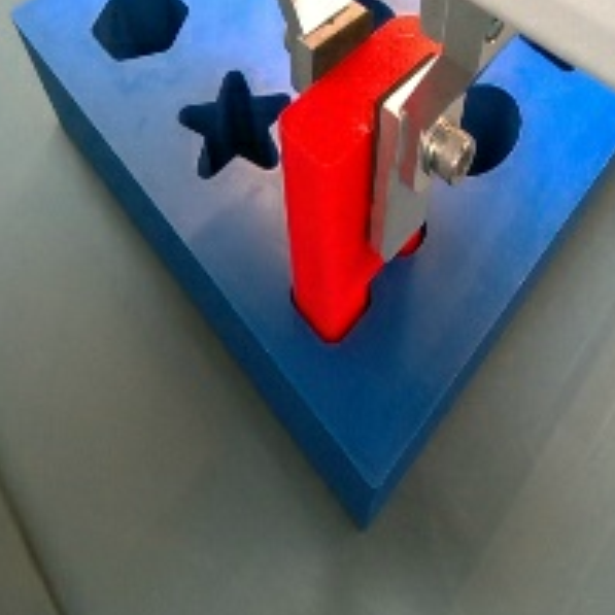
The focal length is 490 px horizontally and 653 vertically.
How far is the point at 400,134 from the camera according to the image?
0.373 ft

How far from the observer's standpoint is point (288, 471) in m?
0.192

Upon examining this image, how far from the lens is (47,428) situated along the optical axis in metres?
0.201

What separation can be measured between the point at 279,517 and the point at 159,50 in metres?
0.192

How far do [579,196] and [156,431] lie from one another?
0.183 meters

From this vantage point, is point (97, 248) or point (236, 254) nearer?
point (236, 254)

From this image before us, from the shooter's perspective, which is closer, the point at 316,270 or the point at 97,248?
the point at 316,270

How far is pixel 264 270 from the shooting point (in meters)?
0.173

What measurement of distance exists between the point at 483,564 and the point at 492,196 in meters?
0.104

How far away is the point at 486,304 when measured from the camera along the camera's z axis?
0.166 m

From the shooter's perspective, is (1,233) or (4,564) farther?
(1,233)

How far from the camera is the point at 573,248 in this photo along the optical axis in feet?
0.750

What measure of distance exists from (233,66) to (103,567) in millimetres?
160

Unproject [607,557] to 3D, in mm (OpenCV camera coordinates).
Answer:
(113, 71, 176)

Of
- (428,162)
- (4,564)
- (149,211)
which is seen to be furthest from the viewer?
(149,211)

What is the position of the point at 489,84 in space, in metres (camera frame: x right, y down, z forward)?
(0.081, -0.074, 0.209)

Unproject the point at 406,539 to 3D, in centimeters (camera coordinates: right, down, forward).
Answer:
(3.7, 6.5, 18.1)

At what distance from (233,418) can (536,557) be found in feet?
0.405

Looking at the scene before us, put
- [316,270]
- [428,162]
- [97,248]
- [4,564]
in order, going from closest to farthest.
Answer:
[428,162], [316,270], [4,564], [97,248]

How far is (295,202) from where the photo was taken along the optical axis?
134 mm

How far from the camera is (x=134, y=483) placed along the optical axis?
0.191 metres

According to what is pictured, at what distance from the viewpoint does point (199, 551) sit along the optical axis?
182 mm

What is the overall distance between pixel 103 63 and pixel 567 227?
20.6 centimetres
